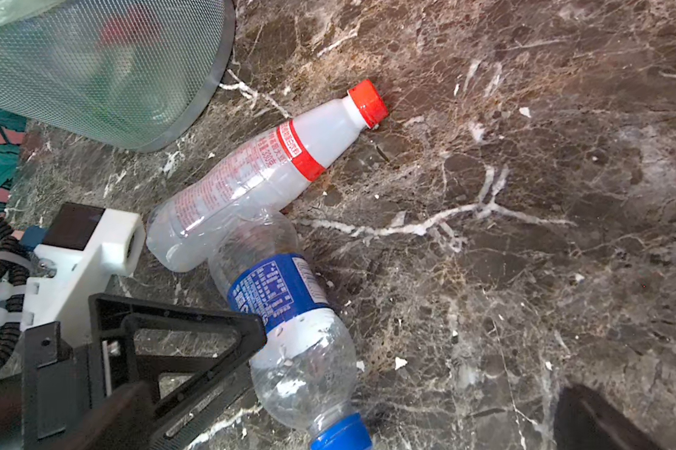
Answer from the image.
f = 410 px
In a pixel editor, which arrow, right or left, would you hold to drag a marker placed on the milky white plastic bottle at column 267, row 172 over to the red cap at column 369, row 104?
right
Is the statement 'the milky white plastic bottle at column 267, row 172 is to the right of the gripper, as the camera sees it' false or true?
false
